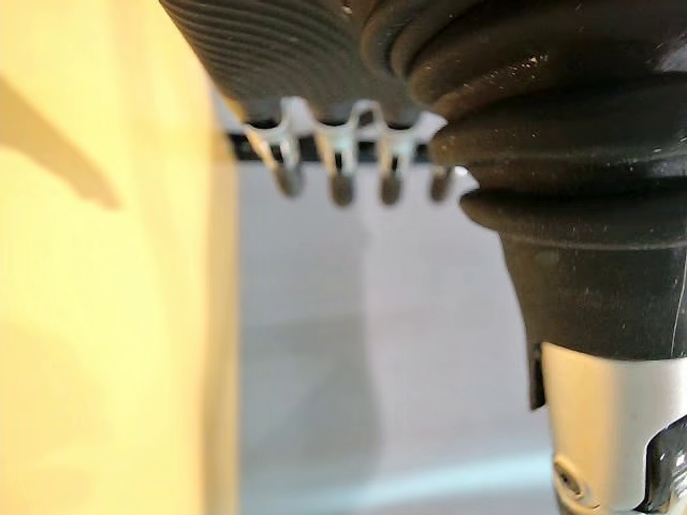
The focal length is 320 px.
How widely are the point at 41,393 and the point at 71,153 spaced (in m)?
0.084

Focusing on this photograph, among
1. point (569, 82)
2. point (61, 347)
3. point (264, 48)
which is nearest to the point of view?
point (569, 82)

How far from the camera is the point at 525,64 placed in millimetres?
53

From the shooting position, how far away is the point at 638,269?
0.064 m

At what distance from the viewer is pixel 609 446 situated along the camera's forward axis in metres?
0.083

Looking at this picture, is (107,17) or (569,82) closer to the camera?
(569,82)

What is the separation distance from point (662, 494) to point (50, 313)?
0.628ft

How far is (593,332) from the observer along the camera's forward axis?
0.248 feet

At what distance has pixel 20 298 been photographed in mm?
94

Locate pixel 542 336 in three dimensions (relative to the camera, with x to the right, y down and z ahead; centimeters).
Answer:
(5.0, 1.8, 8.7)

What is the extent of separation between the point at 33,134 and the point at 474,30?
12.8 centimetres

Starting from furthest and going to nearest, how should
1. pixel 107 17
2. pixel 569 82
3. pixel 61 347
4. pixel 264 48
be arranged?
pixel 107 17, pixel 61 347, pixel 264 48, pixel 569 82

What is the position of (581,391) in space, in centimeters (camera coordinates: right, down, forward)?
(5.7, 3.1, 8.3)

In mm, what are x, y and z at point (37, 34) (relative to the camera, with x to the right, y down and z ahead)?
(-100, -73, 98)

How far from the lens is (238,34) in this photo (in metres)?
0.069

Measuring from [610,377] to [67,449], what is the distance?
171mm

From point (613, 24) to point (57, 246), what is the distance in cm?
15.6

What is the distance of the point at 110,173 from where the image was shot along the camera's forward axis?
15.0cm

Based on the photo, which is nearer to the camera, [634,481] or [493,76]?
[493,76]

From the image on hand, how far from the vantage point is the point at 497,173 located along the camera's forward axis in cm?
6.9

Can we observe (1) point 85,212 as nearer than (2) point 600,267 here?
No

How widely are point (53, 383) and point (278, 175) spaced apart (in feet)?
0.362

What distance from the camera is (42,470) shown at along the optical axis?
10.0cm
